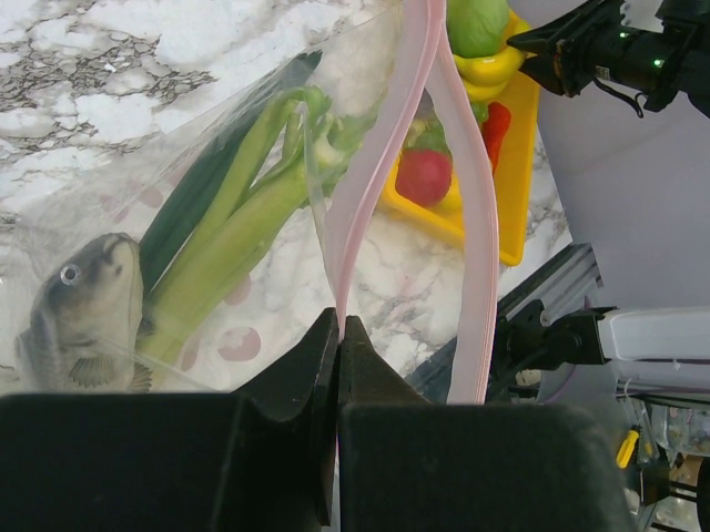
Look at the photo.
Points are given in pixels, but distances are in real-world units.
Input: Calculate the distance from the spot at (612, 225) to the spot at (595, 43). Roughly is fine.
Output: 0.39 m.
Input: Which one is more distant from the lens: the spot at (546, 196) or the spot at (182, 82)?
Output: The spot at (546, 196).
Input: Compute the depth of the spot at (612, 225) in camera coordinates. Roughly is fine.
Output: 0.78 m.
